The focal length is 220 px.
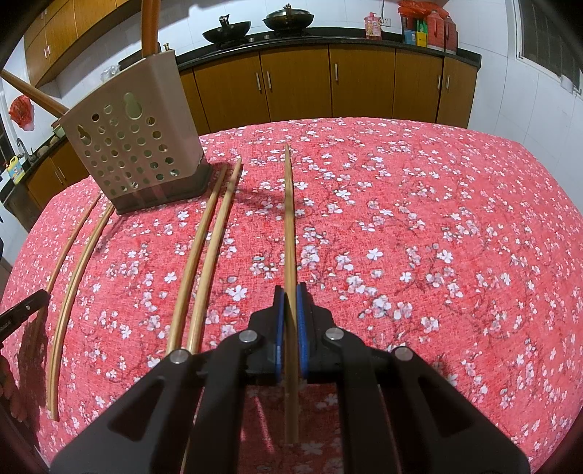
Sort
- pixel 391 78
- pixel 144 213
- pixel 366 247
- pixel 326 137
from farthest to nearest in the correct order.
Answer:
pixel 391 78 → pixel 326 137 → pixel 144 213 → pixel 366 247

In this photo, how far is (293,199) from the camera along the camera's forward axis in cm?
18.4

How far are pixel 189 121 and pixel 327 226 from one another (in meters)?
0.166

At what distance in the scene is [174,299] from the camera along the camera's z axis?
0.137 meters

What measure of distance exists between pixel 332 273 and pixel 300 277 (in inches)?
0.80

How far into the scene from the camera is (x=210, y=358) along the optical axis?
0.203ft

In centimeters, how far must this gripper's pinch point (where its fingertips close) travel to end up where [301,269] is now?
2.2

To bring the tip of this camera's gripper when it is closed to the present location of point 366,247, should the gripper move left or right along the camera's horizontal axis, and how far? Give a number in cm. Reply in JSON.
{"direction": "right", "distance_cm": 5.1}

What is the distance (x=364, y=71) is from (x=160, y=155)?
1332 millimetres

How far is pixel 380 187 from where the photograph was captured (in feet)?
0.618

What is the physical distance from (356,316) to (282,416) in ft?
0.227

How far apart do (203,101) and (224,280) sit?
51.76 inches

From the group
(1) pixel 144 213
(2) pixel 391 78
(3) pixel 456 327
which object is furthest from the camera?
(2) pixel 391 78

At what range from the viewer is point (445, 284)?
0.120m

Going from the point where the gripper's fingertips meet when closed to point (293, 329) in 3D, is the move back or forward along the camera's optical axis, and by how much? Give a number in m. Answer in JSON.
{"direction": "back", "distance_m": 0.018}

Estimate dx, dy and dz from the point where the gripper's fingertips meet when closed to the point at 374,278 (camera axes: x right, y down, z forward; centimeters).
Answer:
(5.1, -1.1, 0.3)

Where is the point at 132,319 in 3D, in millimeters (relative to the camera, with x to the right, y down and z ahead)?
(-116, 60, 126)

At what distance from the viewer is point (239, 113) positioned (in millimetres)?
1157

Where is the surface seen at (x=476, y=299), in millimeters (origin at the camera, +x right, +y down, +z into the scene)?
(125, 42, 108)

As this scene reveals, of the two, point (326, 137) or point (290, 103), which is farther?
point (290, 103)

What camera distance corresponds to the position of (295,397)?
92 millimetres

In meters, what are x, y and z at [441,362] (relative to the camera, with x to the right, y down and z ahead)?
(0.085, 0.070, 0.090)

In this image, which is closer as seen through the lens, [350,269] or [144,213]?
[350,269]

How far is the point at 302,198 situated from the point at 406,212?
0.089 m

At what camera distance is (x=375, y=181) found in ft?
0.637

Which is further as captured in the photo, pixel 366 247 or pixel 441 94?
pixel 441 94

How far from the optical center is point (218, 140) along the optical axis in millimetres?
287
